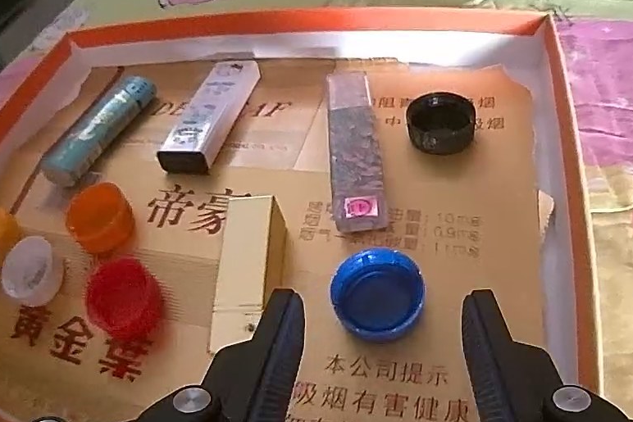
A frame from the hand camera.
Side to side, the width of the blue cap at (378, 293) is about 1.2 in.
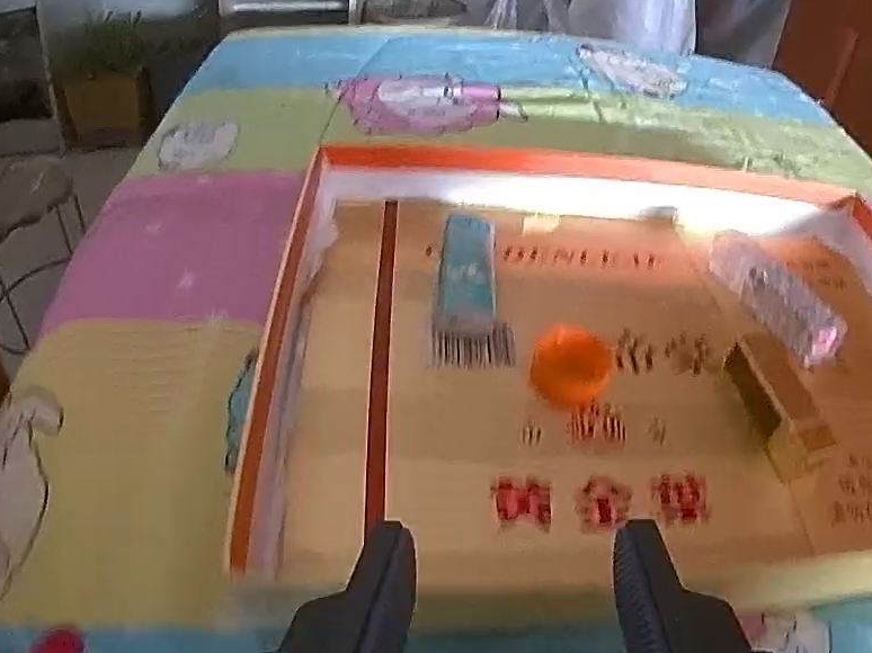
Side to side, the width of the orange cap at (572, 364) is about 1.1 in.
